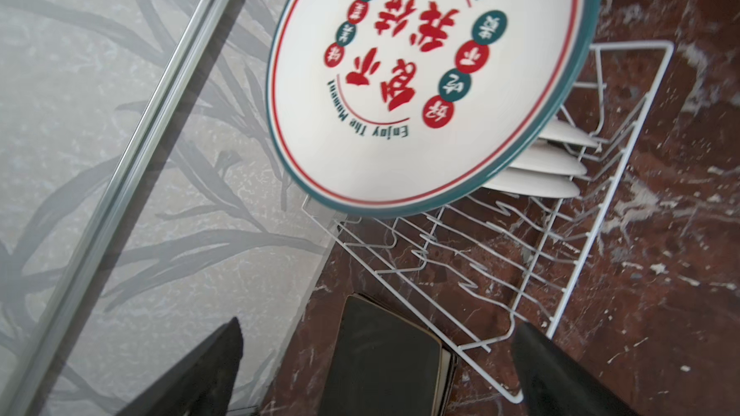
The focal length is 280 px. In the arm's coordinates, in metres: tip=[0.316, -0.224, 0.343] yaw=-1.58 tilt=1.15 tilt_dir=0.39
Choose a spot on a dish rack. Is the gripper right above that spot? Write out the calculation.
Dish rack: pixel (500, 248)
Where the gripper would land: (568, 349)
Gap right in the image ≈ -0.047 m
Gap up in the image ≈ 0.118 m
Image right, in the arm's axes = (cos(yaw), sin(yaw)) = (cos(-1.58), sin(-1.58)) = (-0.009, -1.000)
Image up, in the arm's axes = (-sin(yaw), cos(yaw)) = (1.000, -0.009)
Move = gap right · image right + gap up · image up = -0.047 · (-0.009, -1.000) + 0.118 · (1.000, -0.009) = (0.118, 0.046) m
Target = tip + move = (0.316, -0.224) + (0.118, 0.046) = (0.434, -0.178) m
Length of the move = √(0.118² + 0.046²) = 0.127 m
Lined up (within 0.02 m)? 0.127 ≥ 0.02, so no
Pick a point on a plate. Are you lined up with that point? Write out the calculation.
Plate: pixel (429, 53)
Where the gripper would land: (568, 349)
Gap right in the image ≈ 0.025 m (as if seen from straight overhead; perspective puts the point's pixel left of the landing spot)
Gap up in the image ≈ 0.140 m
Image right, in the arm's axes = (cos(yaw), sin(yaw)) = (cos(-1.58), sin(-1.58)) = (-0.009, -1.000)
Image up, in the arm's axes = (-sin(yaw), cos(yaw)) = (1.000, -0.009)
Move = gap right · image right + gap up · image up = 0.025 · (-0.009, -1.000) + 0.140 · (1.000, -0.009) = (0.140, -0.026) m
Target = tip + move = (0.316, -0.224) + (0.140, -0.026) = (0.456, -0.250) m
Length of the move = √(0.140² + (-0.026)²) = 0.142 m
Lined up (within 0.02 m)? 0.142 ≥ 0.02, so no
